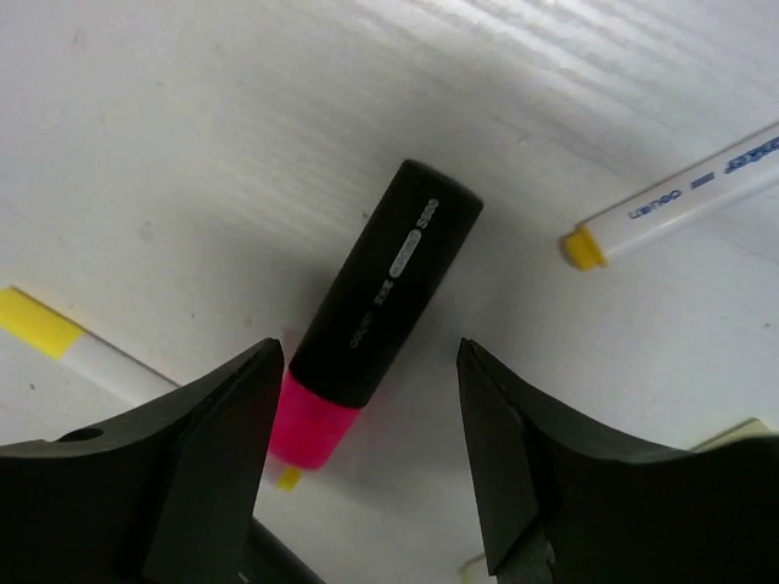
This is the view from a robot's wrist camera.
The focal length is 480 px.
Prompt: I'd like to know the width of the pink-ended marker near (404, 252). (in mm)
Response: 26mm

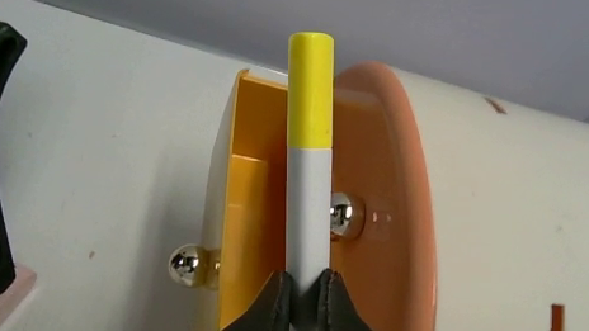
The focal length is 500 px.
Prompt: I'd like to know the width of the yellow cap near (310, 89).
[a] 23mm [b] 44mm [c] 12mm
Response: [c]

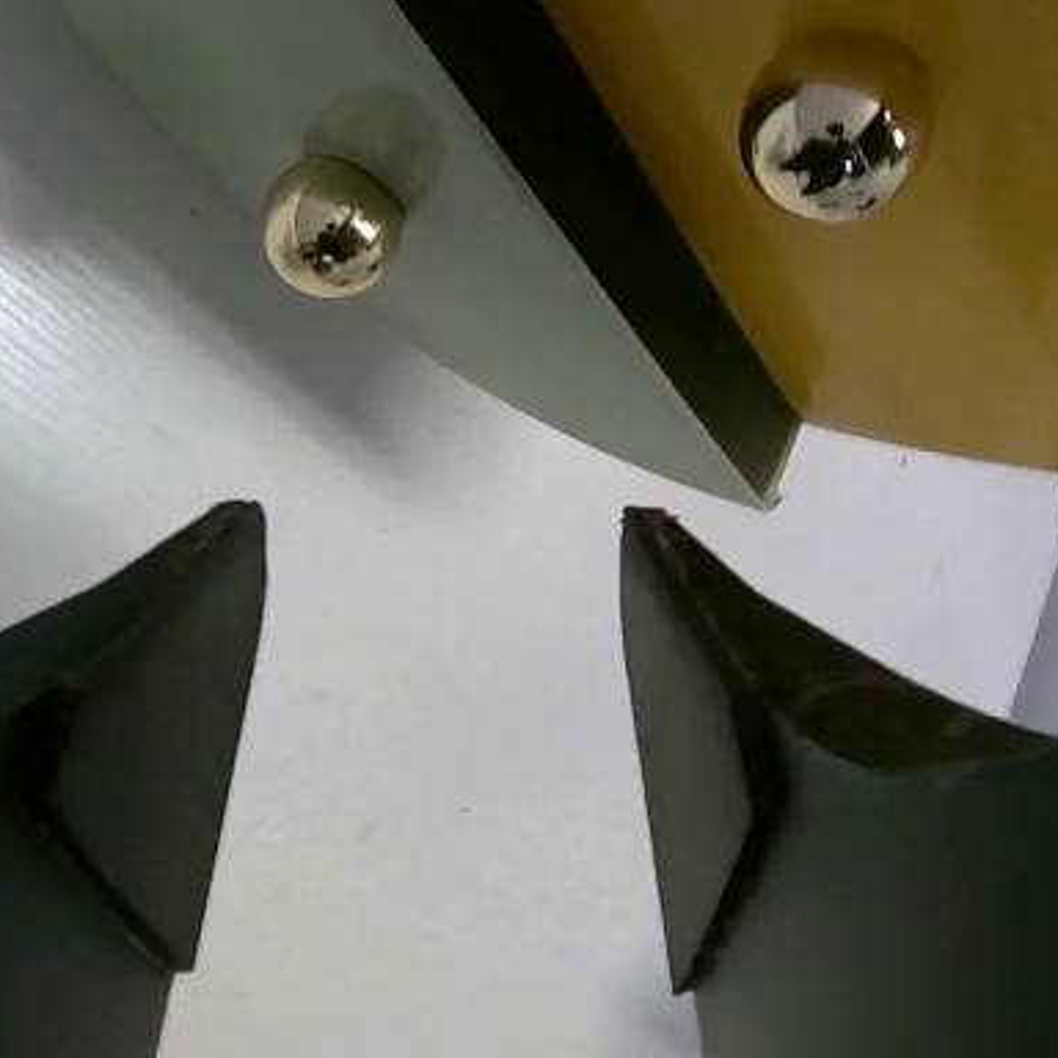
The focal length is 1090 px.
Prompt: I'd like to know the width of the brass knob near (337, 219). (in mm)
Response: 21mm

